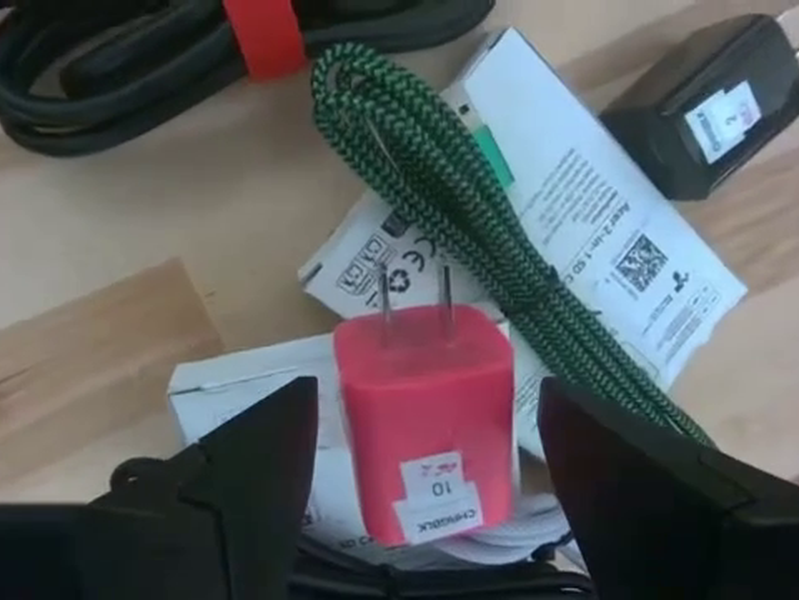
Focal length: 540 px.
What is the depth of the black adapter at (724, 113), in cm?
14.5
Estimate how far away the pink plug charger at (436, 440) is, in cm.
11.1
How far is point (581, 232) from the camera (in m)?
0.151
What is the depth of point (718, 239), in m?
0.184
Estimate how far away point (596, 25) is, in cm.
15.5
